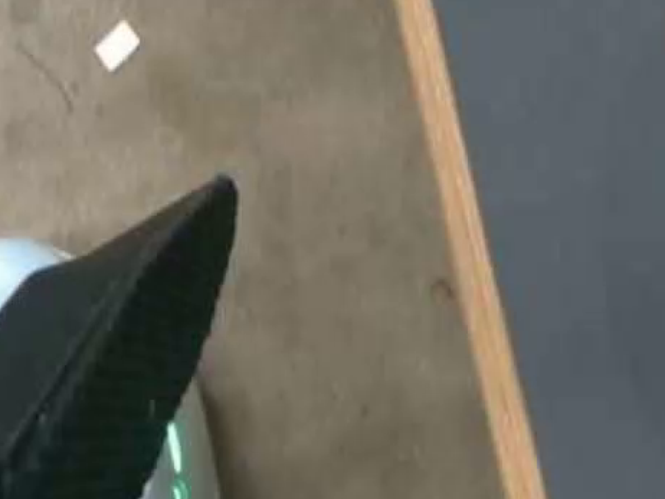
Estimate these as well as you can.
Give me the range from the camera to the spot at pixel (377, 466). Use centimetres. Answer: 106.8cm
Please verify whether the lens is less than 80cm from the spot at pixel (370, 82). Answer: no
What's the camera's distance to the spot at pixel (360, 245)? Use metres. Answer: 1.134m
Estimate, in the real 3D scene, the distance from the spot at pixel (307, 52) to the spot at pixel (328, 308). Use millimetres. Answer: 334mm
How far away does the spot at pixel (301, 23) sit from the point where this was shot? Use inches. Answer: 48.1in
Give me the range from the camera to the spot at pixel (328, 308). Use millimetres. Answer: 1124mm
